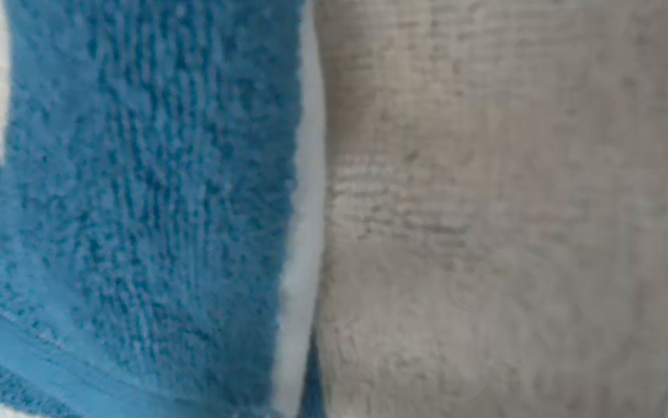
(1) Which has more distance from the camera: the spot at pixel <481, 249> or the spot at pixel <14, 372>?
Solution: spot at pixel <14, 372>
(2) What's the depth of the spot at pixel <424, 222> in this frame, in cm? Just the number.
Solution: 8.3
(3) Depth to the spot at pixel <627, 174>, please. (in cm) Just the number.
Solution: 7.3
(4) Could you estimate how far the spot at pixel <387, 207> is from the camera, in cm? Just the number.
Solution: 8.4
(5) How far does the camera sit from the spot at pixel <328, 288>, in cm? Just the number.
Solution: 9.3
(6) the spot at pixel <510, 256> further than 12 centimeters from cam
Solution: no
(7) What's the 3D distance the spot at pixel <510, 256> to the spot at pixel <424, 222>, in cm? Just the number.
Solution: 1.2
